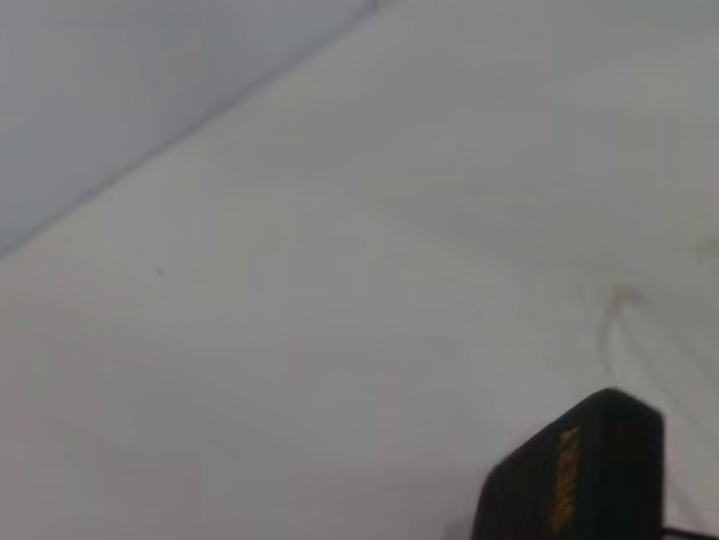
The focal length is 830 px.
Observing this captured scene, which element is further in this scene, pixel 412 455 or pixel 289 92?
pixel 289 92

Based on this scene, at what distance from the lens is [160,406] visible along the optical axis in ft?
1.104

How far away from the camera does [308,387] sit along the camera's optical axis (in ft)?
1.100

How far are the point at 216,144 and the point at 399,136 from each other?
0.098 meters

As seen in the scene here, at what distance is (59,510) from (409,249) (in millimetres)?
179

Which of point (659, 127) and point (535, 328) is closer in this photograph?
point (535, 328)

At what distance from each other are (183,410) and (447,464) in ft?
0.352

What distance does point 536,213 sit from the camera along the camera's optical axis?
393 millimetres

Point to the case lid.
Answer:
(573, 507)

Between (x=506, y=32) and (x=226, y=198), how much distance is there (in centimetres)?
22.9

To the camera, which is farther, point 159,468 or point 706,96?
point 706,96

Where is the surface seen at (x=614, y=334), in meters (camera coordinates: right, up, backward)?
(0.103, -0.026, -0.338)

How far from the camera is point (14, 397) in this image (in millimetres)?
345

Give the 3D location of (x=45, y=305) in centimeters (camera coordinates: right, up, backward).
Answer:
(-14.2, -1.6, -38.1)

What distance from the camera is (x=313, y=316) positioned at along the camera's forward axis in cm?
36.0

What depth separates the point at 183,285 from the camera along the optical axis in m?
0.382

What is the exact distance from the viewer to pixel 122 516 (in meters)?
0.304

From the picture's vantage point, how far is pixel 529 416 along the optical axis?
0.316 m
